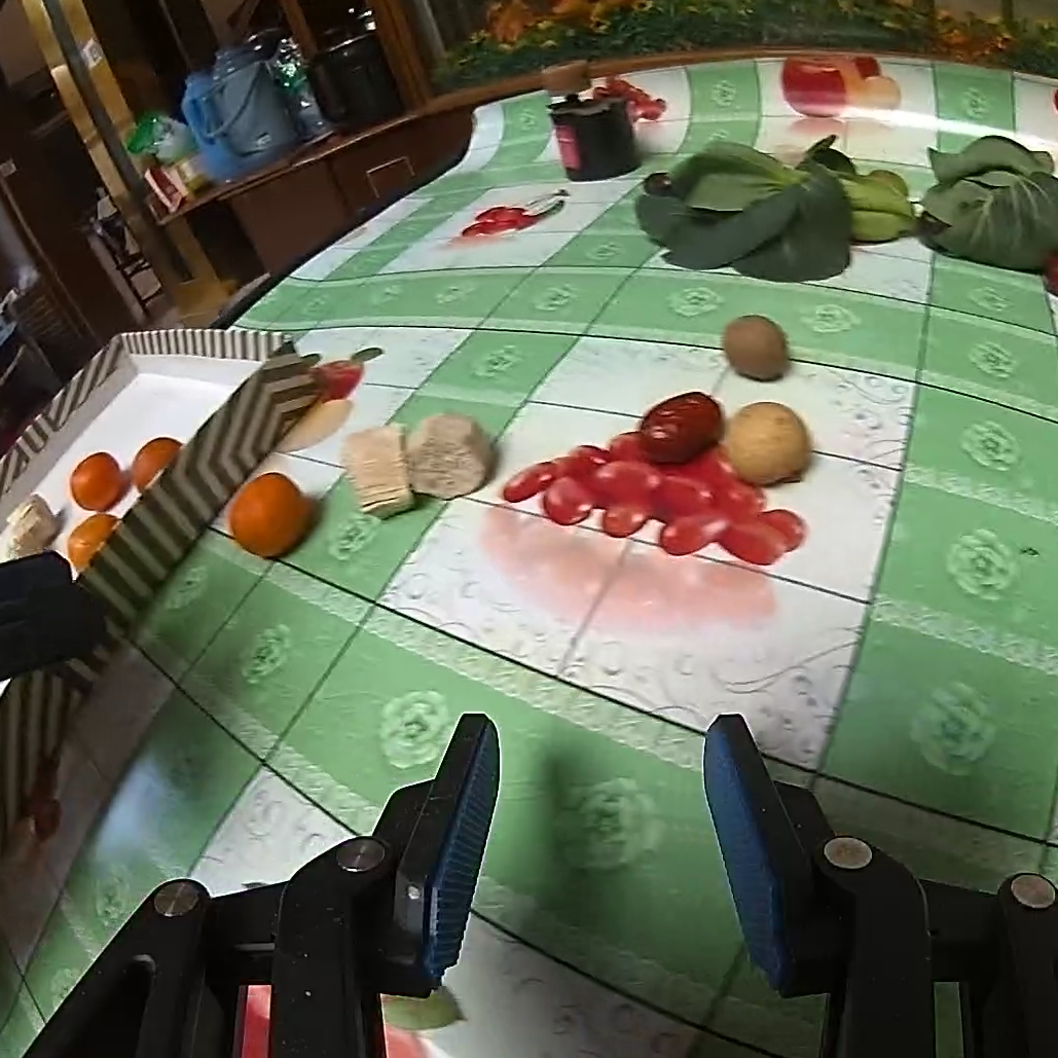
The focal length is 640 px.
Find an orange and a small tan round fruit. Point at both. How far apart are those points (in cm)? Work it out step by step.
Orange: at (268, 517), depth ≈ 20.0 cm
Small tan round fruit: at (766, 439), depth ≈ 16.5 cm
Gap in the image plane ≈ 16.1 cm
Depth gap = 20.0 - 16.5 = 3.5 cm
Distance = sqrt(gap in the image plane^2 + depth gap^2) = sqrt(16.1^2 + 3.5^2) = 16.5 cm
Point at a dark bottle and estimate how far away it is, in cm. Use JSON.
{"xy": [594, 128], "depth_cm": 35.5}
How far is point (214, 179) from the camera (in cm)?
125.6
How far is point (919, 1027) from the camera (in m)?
0.045
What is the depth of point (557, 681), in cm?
15.7
